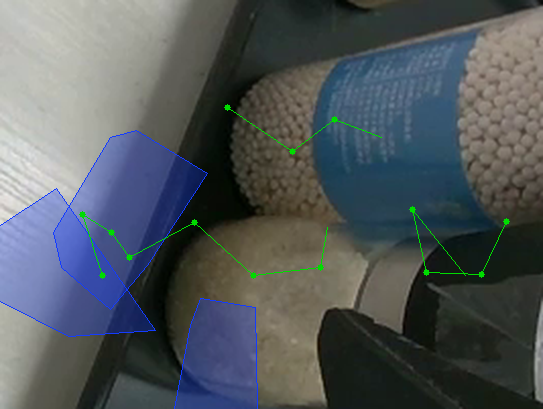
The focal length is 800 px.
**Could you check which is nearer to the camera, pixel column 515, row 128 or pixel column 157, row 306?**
That would be pixel column 515, row 128.

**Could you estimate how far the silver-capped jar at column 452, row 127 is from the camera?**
It's roughly 22.1 centimeters from the lens.

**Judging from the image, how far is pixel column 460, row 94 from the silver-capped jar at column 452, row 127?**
My estimate is 0.9 centimeters.

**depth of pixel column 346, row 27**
32.8 centimeters.

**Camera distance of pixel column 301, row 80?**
Maybe 27.0 centimeters.

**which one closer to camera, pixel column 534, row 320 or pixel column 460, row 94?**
That's pixel column 534, row 320.

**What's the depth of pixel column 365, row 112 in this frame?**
Roughly 24.1 centimeters.

